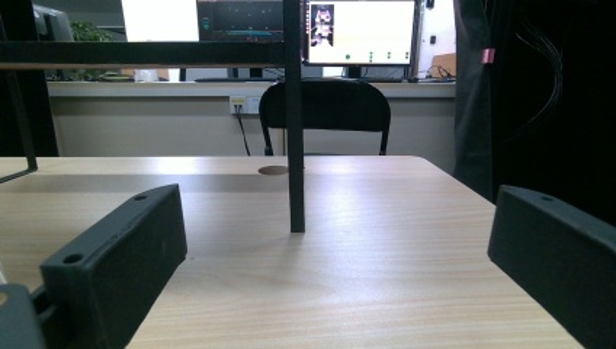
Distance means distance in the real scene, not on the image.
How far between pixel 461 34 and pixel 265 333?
1.42m

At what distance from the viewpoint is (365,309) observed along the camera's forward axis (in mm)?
152

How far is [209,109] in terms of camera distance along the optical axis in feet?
4.78

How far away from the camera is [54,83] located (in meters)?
1.34

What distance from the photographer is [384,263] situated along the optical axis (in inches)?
7.47

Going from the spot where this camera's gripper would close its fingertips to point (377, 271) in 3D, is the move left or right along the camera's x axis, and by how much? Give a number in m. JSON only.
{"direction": "right", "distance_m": 0.032}

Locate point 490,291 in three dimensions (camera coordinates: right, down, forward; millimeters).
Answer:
(97, 62, 166)

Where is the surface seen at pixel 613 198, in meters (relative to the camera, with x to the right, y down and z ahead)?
(0.950, 0.075, 0.974)

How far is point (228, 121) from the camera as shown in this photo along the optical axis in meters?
1.47

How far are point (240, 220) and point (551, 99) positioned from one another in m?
1.25

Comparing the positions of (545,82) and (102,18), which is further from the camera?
(102,18)

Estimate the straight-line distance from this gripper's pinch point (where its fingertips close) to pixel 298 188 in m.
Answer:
0.10

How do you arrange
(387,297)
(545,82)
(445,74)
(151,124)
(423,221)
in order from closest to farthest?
(387,297)
(423,221)
(545,82)
(151,124)
(445,74)

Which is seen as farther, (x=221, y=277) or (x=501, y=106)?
(x=501, y=106)

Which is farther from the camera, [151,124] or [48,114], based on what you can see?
[151,124]

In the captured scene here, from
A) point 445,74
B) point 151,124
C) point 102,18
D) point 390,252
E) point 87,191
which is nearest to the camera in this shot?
point 390,252

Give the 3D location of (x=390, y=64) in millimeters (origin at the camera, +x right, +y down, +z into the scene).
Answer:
(450, -594, 1713)

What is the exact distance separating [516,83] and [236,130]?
115.7cm

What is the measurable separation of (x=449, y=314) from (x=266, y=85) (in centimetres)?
141.7

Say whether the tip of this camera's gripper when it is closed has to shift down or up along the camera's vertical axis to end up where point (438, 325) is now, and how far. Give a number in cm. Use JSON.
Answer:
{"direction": "down", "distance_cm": 6.2}

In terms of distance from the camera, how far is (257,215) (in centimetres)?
26.1

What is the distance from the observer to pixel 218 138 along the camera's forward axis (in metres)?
1.48

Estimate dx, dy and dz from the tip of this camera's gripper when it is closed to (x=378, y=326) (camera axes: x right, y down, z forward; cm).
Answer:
(2.3, 6.2, 2.9)

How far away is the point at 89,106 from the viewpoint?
1402 millimetres

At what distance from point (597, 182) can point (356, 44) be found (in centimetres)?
120.1

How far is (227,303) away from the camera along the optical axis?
0.514 feet

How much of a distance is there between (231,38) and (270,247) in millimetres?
1741
